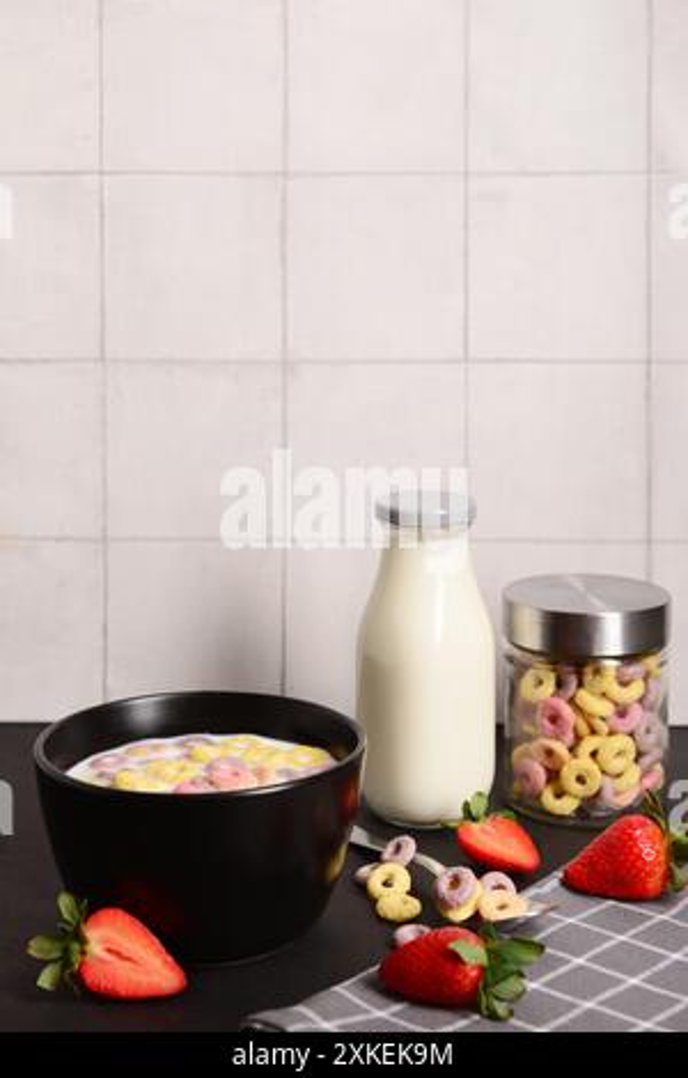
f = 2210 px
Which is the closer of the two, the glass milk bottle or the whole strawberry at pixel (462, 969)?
The whole strawberry is the nearer one.
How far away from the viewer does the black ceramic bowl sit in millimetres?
Its depth is about 938 mm.
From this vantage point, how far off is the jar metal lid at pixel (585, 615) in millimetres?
Approximately 1098 mm.
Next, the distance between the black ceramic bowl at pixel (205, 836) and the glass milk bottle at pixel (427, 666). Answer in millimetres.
Roughly 201 mm.
